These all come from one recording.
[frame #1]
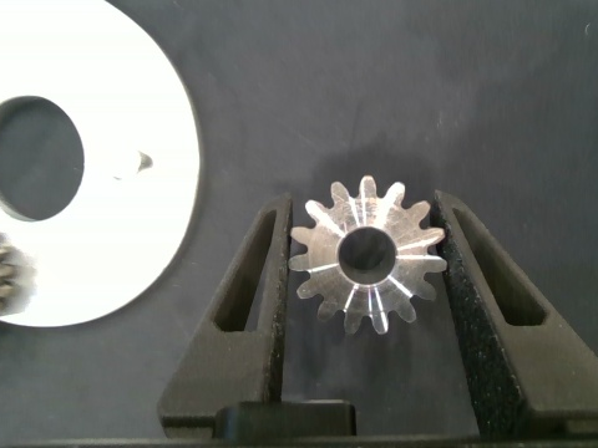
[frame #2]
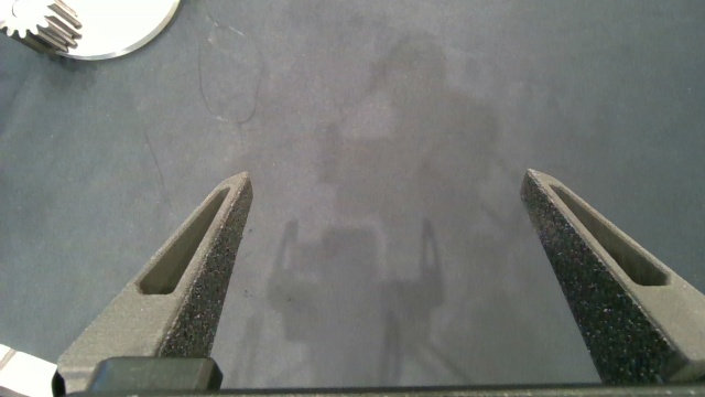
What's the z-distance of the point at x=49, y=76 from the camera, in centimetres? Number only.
26.9
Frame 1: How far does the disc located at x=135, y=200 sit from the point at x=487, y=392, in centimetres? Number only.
14.0
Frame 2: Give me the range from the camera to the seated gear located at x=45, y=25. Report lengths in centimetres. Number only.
23.7
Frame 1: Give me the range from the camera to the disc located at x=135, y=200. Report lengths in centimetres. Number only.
16.4
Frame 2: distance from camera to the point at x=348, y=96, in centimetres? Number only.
27.9
